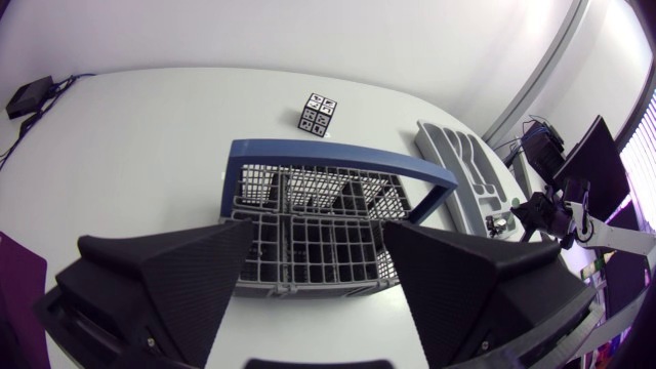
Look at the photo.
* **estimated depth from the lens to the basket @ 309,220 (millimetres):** 232
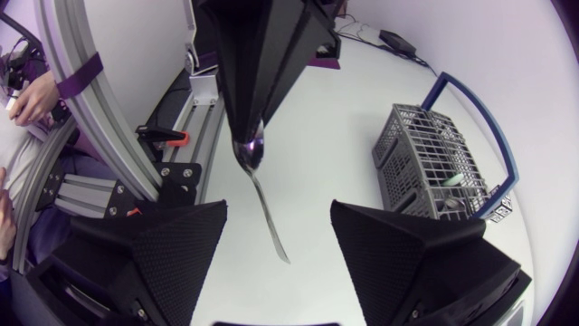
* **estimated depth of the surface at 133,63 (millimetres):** 1128
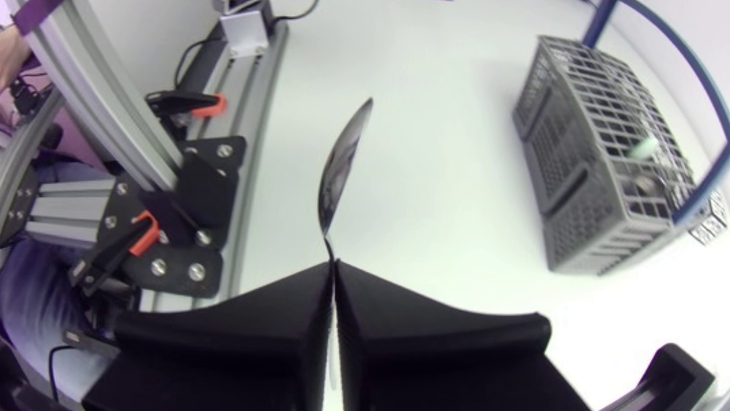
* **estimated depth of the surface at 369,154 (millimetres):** 326
